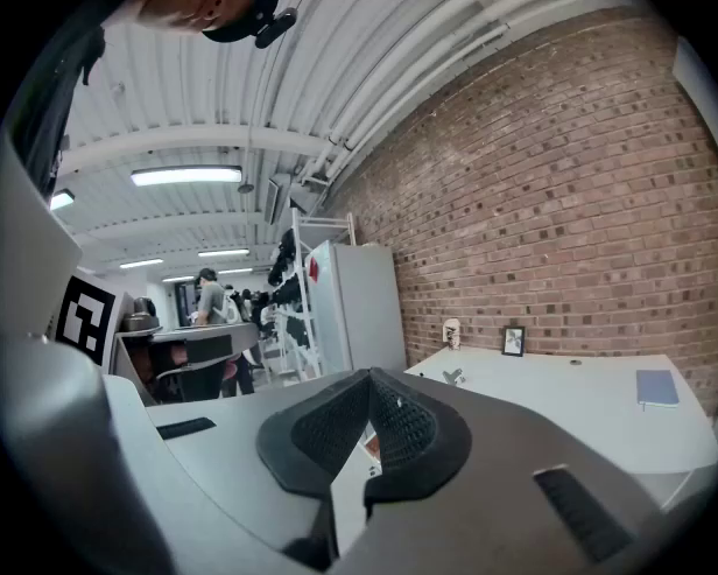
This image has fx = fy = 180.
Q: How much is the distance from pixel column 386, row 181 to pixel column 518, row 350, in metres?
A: 1.543 metres
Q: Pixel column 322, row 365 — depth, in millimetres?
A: 1415 millimetres
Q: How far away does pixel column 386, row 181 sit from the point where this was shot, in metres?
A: 1.386 metres
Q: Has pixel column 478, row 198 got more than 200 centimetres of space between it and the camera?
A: no
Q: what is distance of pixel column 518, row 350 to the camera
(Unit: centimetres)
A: 66.1 centimetres
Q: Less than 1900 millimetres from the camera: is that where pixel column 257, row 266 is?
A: no
